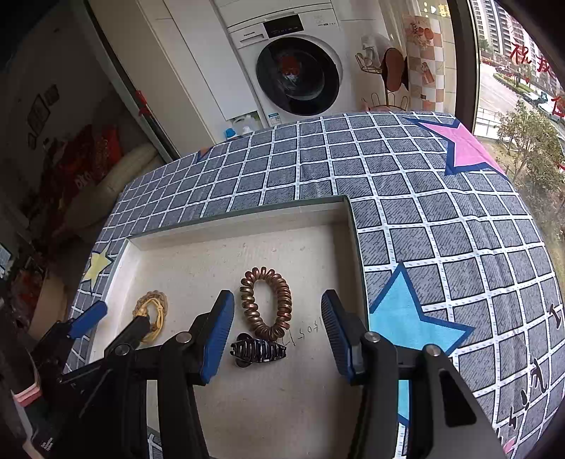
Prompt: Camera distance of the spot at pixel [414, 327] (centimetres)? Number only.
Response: 12.7

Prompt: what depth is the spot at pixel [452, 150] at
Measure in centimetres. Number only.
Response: 20.8

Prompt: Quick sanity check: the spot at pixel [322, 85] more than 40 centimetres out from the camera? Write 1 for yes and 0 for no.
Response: 1

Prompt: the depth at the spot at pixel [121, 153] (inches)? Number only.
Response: 47.1

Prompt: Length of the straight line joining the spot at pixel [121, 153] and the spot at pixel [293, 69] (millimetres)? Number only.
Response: 1296

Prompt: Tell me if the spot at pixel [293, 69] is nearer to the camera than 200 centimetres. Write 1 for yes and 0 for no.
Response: 1

